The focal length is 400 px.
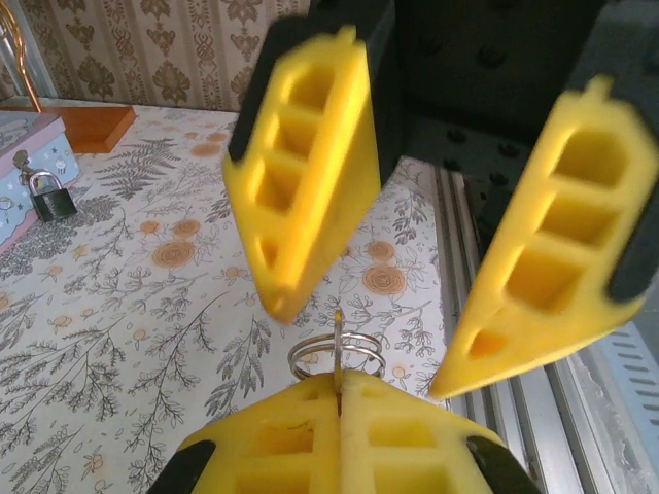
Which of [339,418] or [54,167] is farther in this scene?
[54,167]

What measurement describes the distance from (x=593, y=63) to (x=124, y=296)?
1.185 feet

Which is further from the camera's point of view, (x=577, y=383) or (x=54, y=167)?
(x=54, y=167)

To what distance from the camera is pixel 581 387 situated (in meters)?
0.289

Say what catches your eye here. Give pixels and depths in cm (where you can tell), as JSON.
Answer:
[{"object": "padlock", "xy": [55, 201], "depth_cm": 41.1}, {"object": "key", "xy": [339, 331]}]

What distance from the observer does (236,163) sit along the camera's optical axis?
0.092m

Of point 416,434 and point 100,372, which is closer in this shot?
point 416,434

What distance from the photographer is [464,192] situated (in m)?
0.489

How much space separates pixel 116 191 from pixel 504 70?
472 mm

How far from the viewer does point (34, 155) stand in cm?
41.2

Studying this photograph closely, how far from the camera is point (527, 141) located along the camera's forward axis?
11.4cm

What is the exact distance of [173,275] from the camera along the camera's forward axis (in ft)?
1.195

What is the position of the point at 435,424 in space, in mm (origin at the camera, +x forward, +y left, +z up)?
(67, -17, -30)

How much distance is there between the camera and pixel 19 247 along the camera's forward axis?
38.8 centimetres

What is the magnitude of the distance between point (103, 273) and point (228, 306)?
0.415ft

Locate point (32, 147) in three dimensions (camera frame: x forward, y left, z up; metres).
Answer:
(0.408, 0.309, 0.103)

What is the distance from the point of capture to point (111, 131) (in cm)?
55.2

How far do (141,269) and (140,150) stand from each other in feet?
0.818
